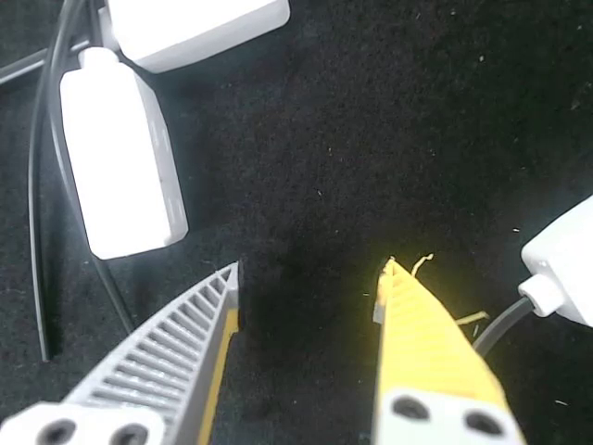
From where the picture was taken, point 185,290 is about 13.9 centimeters away.
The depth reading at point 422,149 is 13.9 centimeters.
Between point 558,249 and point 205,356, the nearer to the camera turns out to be point 205,356.
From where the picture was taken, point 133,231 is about 11.0 centimeters away.
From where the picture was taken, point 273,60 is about 13.8 centimeters away.
